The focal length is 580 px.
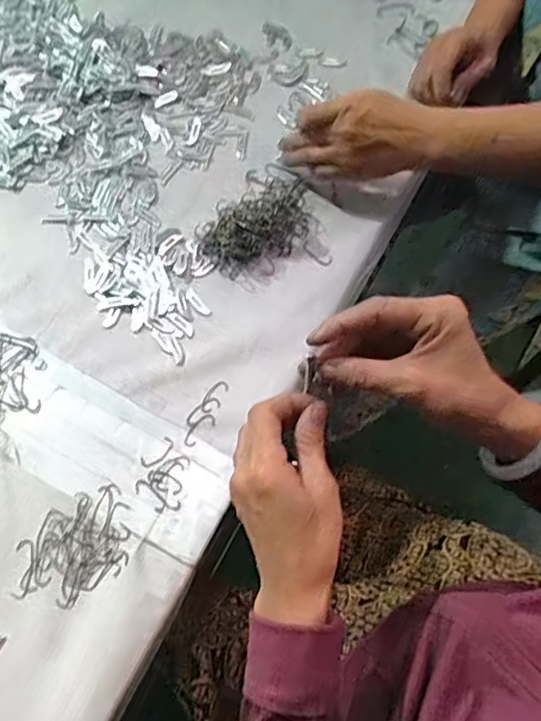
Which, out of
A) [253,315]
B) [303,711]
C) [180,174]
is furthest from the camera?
[180,174]

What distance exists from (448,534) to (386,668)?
0.24 m

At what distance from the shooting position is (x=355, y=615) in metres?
0.55

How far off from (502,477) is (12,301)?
46.6 centimetres

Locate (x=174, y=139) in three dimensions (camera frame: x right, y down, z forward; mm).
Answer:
(-111, -244, 670)

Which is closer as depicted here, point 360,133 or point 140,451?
point 140,451

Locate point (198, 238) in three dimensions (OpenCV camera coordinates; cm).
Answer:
(-7.7, -12.3, 60.8)

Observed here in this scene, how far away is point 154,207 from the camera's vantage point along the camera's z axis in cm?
62.9

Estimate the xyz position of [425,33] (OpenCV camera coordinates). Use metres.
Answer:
(0.195, -0.416, 0.817)

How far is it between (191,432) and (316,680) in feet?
0.85

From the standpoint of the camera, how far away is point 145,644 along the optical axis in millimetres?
441

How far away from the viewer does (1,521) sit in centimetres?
46.9

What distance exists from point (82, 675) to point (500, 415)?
1.208 feet

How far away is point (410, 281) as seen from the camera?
0.93 m

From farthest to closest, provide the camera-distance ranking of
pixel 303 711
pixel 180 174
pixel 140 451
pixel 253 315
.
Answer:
pixel 180 174 > pixel 253 315 > pixel 140 451 > pixel 303 711

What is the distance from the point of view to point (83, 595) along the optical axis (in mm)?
449

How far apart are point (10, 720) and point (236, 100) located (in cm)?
67.0

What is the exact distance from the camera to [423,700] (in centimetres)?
31.9

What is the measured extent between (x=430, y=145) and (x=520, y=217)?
11.46 inches

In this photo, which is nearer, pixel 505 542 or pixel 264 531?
pixel 264 531

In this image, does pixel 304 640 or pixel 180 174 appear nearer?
pixel 304 640

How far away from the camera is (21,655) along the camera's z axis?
42.7cm

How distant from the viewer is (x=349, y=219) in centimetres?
65.4
